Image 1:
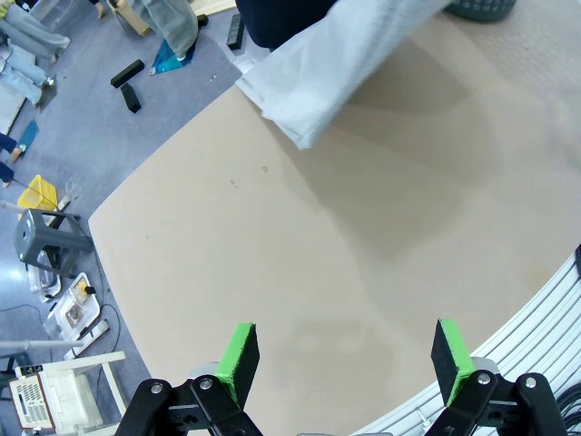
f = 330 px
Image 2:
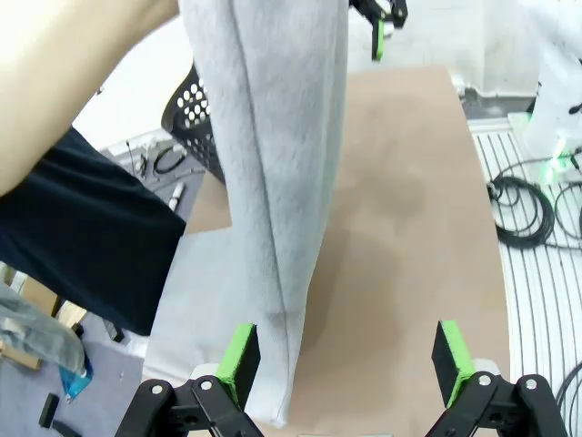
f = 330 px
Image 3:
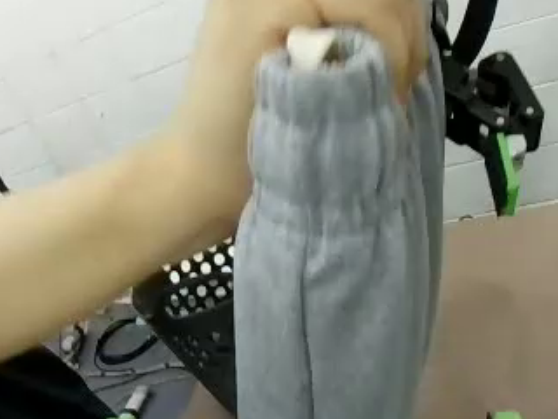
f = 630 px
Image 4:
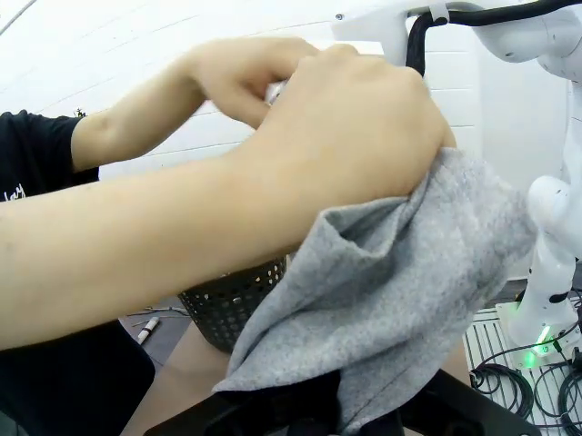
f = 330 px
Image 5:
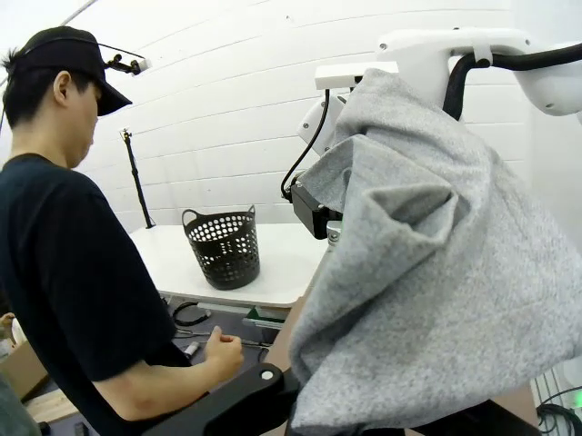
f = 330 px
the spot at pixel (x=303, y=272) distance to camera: 106 cm.
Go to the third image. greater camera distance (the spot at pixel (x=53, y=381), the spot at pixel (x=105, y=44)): The spot at pixel (x=105, y=44).
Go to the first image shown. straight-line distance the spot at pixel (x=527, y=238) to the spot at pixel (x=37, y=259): 223 cm.
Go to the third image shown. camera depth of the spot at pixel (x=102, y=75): 200 cm.
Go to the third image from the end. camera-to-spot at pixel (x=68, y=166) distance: 224 cm.
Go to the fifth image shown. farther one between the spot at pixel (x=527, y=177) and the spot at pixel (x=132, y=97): The spot at pixel (x=132, y=97).
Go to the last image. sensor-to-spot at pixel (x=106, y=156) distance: 218 cm.
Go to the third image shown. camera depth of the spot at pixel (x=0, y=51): 204 cm.
